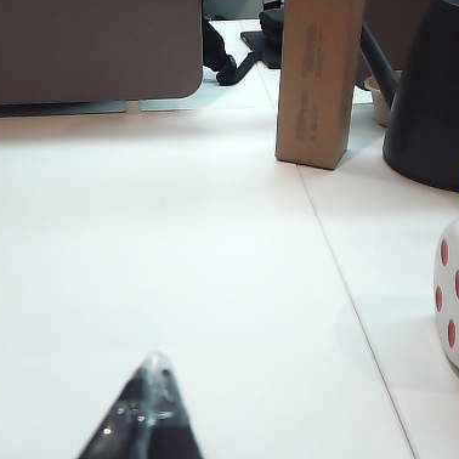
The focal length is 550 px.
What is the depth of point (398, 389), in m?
0.32
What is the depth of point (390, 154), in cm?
60.2
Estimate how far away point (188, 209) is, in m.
0.52
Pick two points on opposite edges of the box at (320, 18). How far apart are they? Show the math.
Actual size: about 7.5 cm
Endpoints: (286, 15), (361, 23)
Apparent size = sqrt((361 - 286)^2 + (23 - 15)^2) = 75 px
